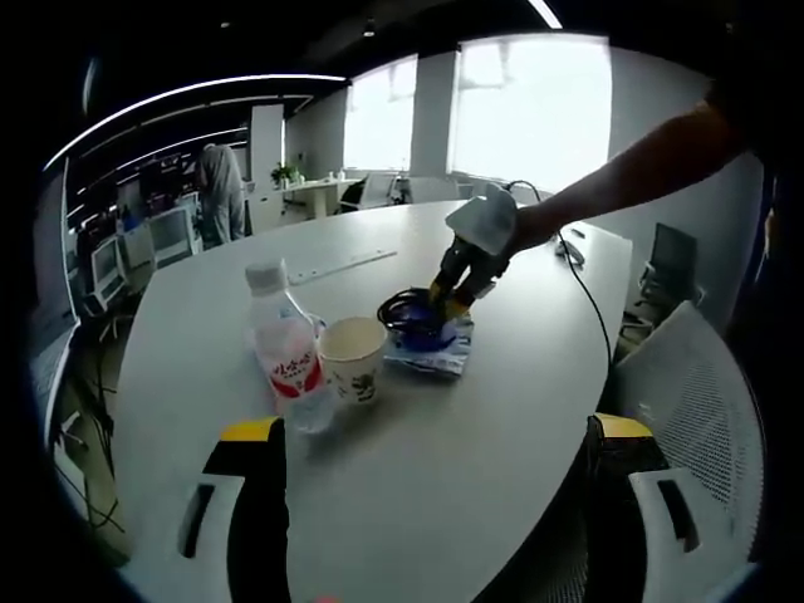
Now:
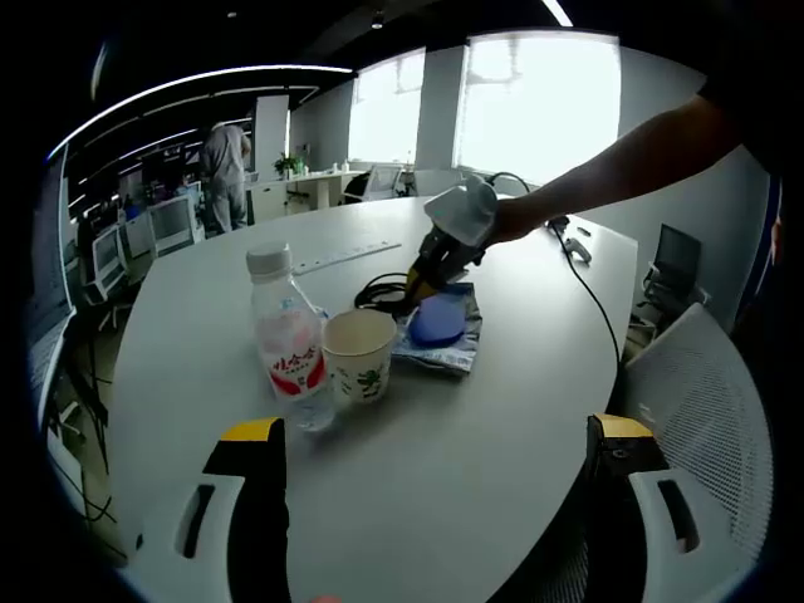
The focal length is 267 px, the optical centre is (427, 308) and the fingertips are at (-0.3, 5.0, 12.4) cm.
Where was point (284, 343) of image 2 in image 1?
[282, 350]
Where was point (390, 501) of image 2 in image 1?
[385, 498]
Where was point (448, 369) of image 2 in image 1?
[440, 372]
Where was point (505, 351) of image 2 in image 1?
[497, 354]
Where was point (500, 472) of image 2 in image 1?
[492, 470]
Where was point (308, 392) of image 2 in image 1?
[306, 395]
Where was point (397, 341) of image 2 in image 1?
[390, 346]
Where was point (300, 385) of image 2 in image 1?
[299, 388]
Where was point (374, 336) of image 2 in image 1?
[367, 341]
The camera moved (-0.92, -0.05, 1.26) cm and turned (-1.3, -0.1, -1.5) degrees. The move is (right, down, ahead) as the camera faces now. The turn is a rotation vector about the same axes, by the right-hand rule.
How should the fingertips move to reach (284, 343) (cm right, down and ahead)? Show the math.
In image 1: (282, 350)
Lens distortion: too large to triangulate
Estimated depth ≈ 16.5 cm
Right of the camera ≈ -10.0 cm
Down from the camera ≈ 2.4 cm
Offset = (right, down, depth) − fingertips = (-10.0, 2.4, 16.5) − (-0.3, 5.0, 12.4) = (-9.7, -2.6, 4.1) cm
If I closed now, would that point be between the fingertips? no
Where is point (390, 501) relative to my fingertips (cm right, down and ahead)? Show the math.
In image 1: (385, 498)
Lens distortion: too large to triangulate
Estimated depth ≈ 17.5 cm
Right of the camera ≈ -3.1 cm
Down from the camera ≈ 15.8 cm
Offset = (right, down, depth) − fingertips = (-3.1, 15.8, 17.5) − (-0.3, 5.0, 12.4) = (-2.8, 10.8, 5.1) cm
If I closed now, would that point be between the fingertips? no
